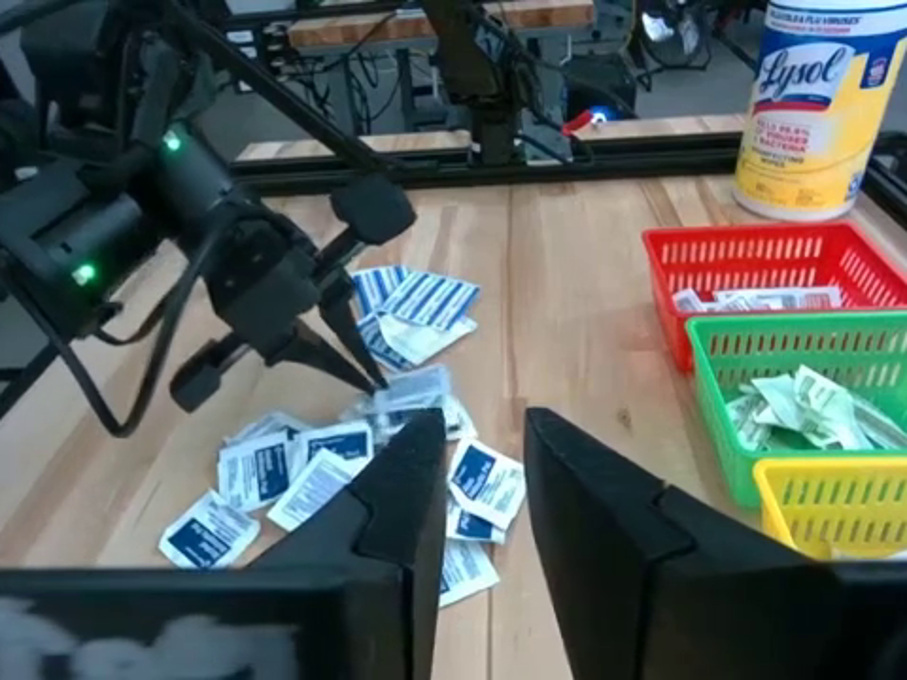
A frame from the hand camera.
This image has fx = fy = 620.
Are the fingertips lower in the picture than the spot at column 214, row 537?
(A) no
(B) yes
A

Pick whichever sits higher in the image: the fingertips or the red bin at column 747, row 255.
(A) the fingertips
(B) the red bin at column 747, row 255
B

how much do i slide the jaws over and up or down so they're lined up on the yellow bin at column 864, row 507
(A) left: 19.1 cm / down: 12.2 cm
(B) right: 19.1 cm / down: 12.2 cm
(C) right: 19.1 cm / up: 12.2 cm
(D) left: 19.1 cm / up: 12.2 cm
B

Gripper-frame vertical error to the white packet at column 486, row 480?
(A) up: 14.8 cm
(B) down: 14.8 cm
B

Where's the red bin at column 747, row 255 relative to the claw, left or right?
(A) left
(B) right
B

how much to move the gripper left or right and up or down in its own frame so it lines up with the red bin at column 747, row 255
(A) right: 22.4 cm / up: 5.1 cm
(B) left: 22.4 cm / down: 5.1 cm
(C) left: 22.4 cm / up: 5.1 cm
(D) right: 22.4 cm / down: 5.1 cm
D

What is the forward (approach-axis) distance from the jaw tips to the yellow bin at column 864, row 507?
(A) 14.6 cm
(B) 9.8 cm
A

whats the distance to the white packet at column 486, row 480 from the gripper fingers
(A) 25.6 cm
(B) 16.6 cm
A

